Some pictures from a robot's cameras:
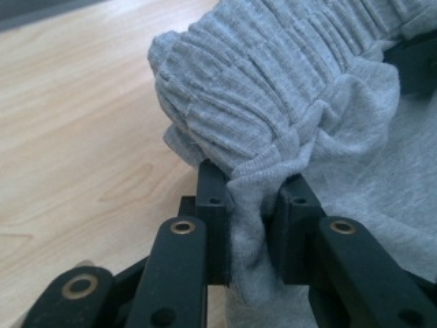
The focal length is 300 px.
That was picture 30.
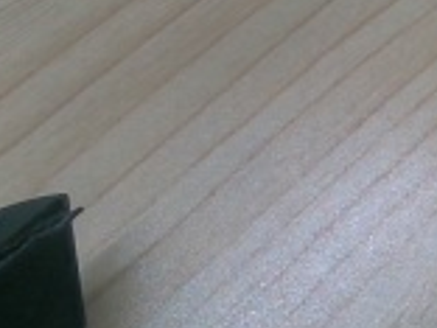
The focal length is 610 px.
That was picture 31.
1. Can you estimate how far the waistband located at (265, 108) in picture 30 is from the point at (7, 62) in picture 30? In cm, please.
22.9 centimeters
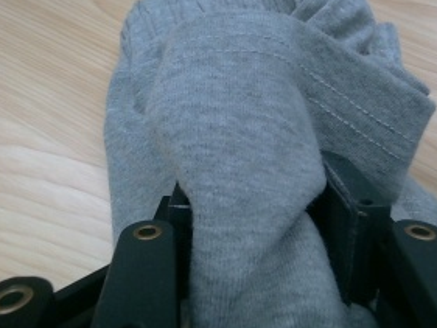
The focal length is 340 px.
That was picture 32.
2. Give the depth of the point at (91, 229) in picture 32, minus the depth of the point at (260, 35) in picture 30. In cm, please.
4.7 centimeters
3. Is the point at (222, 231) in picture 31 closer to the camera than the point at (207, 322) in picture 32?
no
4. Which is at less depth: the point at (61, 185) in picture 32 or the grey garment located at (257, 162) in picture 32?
the grey garment located at (257, 162) in picture 32
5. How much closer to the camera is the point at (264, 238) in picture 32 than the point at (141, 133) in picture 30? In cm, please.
12.4 centimeters
